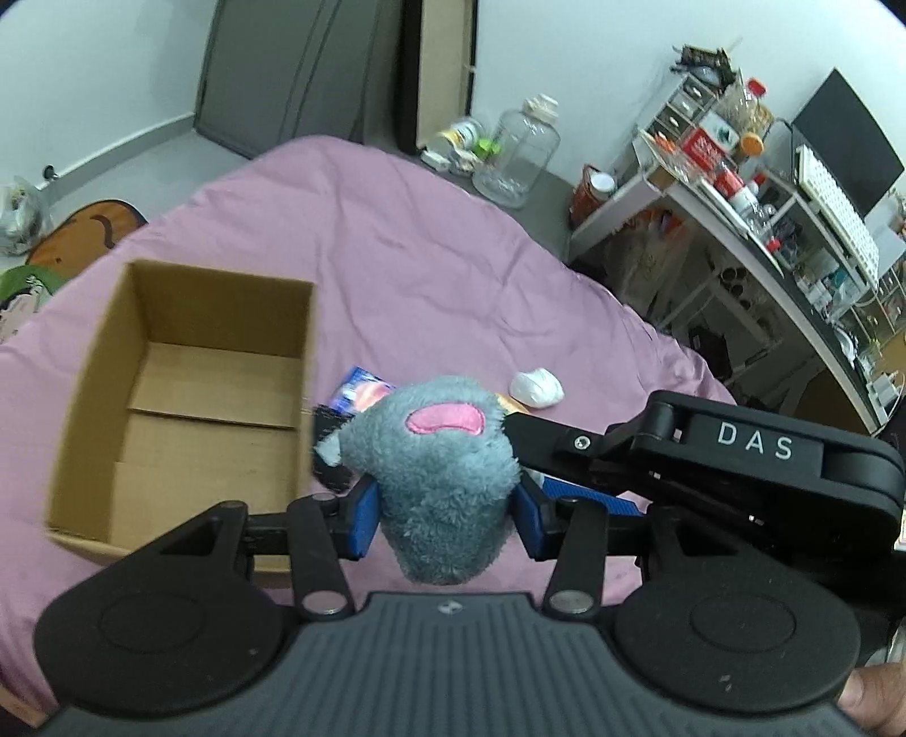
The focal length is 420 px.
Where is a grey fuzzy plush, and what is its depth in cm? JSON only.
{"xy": [448, 485], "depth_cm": 12.4}
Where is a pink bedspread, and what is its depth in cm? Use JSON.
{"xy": [429, 282], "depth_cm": 48.1}
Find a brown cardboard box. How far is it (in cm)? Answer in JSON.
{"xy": [190, 413], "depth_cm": 28.6}
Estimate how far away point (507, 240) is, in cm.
58.7
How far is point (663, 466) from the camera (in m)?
0.098
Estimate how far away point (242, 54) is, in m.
0.974
